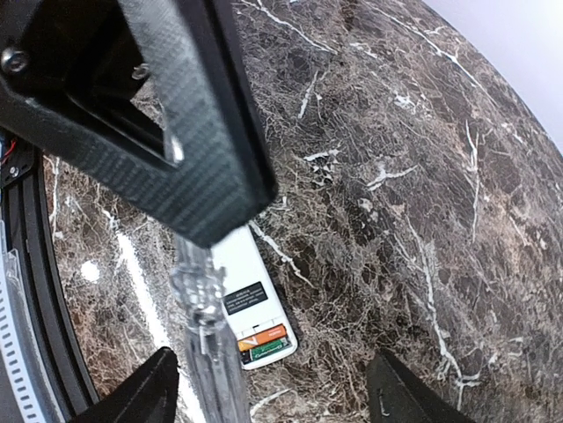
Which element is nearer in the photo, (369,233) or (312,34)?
(369,233)

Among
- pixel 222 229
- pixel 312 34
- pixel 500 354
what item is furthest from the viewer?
pixel 312 34

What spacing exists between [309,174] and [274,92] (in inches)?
4.68

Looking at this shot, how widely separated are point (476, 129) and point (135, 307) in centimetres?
46.0

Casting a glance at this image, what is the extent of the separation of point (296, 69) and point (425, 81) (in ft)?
0.597

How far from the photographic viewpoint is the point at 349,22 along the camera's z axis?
40.1 centimetres

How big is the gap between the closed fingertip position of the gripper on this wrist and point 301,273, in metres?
0.181

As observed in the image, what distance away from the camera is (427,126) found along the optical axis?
0.331 m

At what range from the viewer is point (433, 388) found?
0.755 ft

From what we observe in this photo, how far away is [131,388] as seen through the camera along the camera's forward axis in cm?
6.5

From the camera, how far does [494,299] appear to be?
25.8 cm

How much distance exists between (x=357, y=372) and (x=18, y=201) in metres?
0.444

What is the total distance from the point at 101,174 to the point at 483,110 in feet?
1.530

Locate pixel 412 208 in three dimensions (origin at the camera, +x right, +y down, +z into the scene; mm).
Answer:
(146, -4, 294)

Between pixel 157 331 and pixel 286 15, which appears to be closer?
pixel 157 331

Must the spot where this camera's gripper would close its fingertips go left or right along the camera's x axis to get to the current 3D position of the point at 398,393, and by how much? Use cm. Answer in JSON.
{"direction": "right", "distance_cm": 3.4}

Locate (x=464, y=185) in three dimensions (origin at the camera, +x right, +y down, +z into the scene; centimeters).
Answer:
(22.5, -3.1, 30.3)

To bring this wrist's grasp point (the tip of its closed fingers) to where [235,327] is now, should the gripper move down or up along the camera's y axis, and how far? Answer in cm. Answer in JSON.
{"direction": "down", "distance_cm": 4.4}

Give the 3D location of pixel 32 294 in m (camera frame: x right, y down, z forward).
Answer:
(-0.274, 0.094, 0.259)

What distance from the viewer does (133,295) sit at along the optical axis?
26.4 cm

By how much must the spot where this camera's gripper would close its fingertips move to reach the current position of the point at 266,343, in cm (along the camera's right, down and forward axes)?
(-0.5, 5.9, 14.7)

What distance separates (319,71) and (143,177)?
363mm

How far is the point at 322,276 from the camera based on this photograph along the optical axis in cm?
27.2

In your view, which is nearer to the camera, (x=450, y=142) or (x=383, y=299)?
(x=383, y=299)

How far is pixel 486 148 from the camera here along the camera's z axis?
1.056 ft

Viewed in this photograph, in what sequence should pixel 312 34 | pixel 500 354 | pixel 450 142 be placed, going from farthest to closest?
pixel 312 34
pixel 450 142
pixel 500 354

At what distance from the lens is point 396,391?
7.0 centimetres
